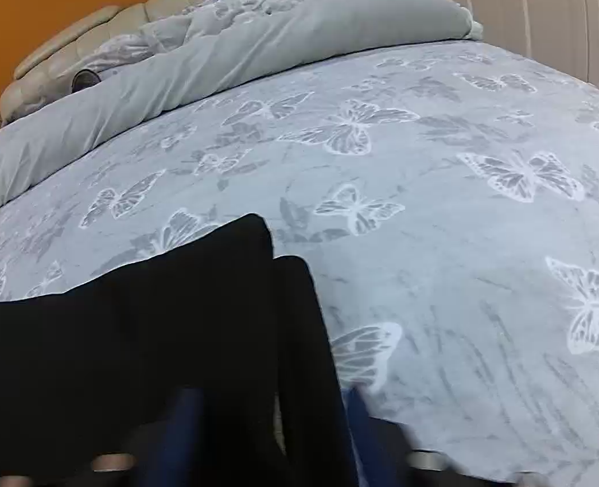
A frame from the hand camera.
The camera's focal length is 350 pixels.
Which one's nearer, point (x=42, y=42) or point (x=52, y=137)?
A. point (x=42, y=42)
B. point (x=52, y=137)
B.
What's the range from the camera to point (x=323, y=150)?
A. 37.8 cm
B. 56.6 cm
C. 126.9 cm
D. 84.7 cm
A.
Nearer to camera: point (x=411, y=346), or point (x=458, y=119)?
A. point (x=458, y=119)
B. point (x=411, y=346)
B.
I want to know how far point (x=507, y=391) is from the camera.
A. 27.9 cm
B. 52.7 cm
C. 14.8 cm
C.
